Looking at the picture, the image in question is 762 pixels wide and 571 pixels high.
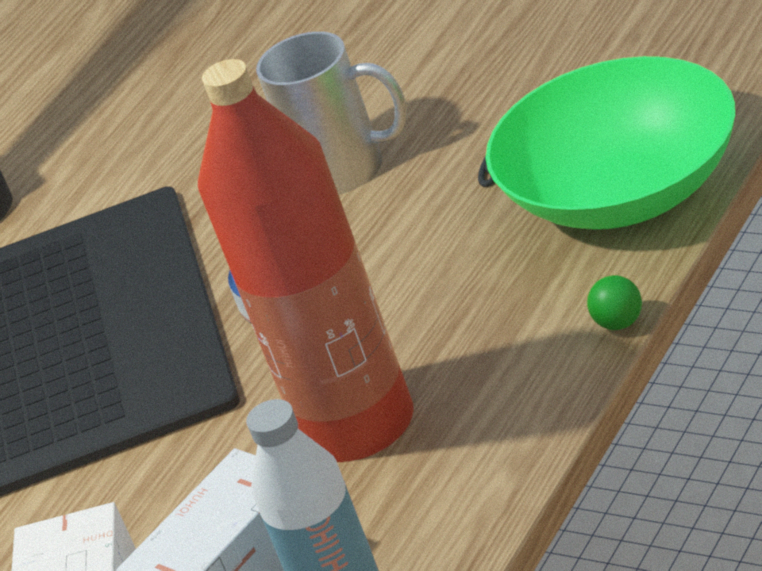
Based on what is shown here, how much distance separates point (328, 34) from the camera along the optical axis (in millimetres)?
2038

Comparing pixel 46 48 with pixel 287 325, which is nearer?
pixel 287 325

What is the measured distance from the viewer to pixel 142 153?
2193 mm

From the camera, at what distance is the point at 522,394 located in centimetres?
179.6

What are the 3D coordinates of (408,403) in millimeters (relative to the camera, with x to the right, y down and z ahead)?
(20, 85, 1805)

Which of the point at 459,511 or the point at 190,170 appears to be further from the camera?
the point at 190,170

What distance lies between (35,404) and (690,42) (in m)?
0.622

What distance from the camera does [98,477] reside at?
1856mm

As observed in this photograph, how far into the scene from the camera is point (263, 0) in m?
2.345

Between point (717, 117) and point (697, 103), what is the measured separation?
0.100 ft

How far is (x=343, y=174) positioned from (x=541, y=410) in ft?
1.166

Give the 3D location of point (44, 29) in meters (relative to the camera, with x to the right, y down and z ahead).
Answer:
(-0.324, -0.247, 2.418)

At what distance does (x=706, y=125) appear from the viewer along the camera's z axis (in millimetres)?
1951

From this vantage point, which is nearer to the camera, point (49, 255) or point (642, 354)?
point (642, 354)

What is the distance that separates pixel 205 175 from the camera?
5.488 feet

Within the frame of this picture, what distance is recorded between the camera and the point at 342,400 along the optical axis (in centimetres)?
175.7

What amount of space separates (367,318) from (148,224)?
391 mm
